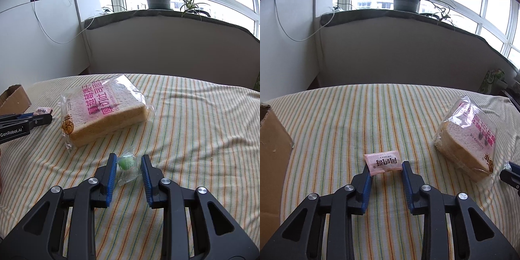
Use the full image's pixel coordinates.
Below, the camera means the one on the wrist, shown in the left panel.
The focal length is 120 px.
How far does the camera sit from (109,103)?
14.7cm

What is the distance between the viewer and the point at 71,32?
0.453 meters

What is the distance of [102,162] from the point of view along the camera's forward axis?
13.3 centimetres

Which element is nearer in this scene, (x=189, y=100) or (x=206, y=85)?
(x=189, y=100)

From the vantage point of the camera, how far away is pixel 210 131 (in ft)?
0.468

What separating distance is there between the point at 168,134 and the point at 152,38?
56.7cm

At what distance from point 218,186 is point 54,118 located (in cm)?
26.3

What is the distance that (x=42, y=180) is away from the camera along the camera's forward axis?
0.118 metres

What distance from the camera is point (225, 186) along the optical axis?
9.4 cm

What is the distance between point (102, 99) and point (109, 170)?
94 millimetres

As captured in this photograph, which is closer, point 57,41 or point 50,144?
point 50,144

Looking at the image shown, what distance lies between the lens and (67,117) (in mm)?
133

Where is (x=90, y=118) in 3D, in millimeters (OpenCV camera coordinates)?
(-45, -13, 136)

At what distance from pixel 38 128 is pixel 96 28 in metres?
0.639

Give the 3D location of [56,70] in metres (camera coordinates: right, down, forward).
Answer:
(-0.359, -0.288, 0.473)

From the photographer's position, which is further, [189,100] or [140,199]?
[189,100]

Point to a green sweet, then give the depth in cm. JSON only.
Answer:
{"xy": [127, 165], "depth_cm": 11.8}

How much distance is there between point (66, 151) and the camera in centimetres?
14.6
